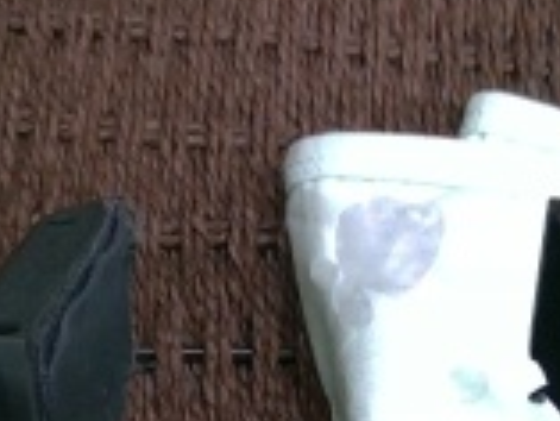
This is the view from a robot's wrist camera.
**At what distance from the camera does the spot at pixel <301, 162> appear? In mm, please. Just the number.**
179

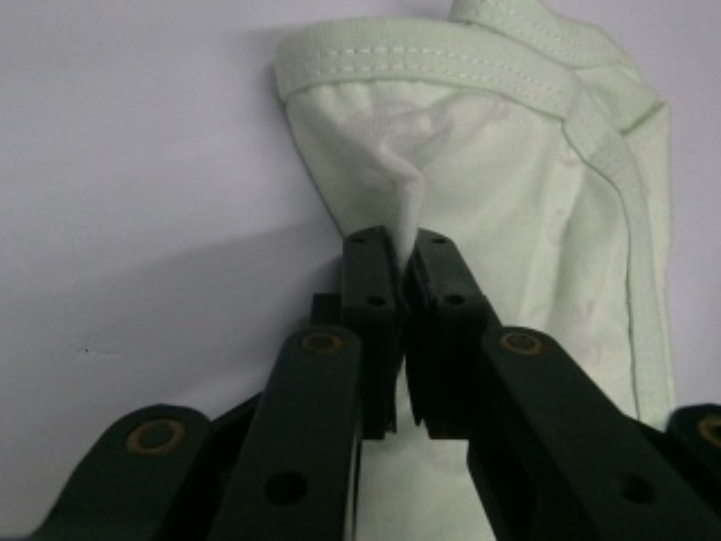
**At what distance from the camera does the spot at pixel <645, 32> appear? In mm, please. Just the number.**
171

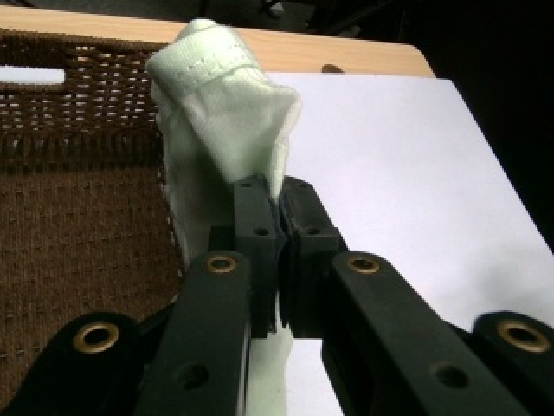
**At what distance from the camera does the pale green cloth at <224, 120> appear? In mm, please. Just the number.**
119

